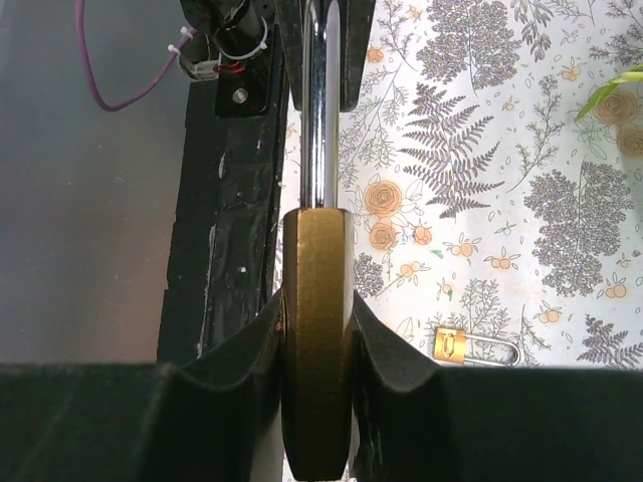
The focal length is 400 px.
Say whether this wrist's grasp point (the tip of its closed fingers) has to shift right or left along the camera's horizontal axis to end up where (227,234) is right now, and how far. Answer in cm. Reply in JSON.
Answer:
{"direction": "left", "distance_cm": 10.6}

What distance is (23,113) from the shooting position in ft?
1.90

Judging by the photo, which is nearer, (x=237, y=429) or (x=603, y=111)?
(x=237, y=429)

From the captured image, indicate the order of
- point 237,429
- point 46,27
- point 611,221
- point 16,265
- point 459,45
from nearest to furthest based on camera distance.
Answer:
point 237,429, point 611,221, point 459,45, point 16,265, point 46,27

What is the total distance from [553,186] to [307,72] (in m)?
0.36

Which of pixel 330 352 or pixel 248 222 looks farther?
pixel 248 222

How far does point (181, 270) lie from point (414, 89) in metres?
0.33

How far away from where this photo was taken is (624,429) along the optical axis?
1.24 inches

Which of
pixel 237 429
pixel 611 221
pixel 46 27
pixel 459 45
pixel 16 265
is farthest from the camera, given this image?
pixel 46 27

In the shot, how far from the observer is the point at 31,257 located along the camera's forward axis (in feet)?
1.69

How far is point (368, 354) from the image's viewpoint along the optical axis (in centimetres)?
8.6

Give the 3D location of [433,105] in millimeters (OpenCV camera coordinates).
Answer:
(120, -150, 422)

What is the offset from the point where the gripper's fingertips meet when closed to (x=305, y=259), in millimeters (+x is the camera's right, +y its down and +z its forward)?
(-2, -16, -70)

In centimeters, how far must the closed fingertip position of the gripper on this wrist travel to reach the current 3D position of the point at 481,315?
26.8

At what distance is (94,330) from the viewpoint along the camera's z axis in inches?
18.38

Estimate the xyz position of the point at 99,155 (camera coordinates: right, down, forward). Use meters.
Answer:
(-0.297, -0.121, 0.524)

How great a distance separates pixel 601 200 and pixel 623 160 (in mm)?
44

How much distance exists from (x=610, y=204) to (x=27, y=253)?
2.225 feet

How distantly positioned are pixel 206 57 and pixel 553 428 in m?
0.57

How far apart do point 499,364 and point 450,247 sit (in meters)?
0.12

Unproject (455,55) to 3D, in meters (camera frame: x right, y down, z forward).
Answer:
(0.146, -0.208, 0.428)

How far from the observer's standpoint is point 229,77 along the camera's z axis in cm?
49.1

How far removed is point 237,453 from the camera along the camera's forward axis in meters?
0.06

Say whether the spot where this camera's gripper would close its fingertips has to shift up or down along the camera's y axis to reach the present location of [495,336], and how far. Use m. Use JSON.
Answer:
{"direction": "down", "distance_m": 0.065}

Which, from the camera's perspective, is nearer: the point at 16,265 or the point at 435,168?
the point at 435,168

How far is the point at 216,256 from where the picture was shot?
1.466 feet

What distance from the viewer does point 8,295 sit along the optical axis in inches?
20.15
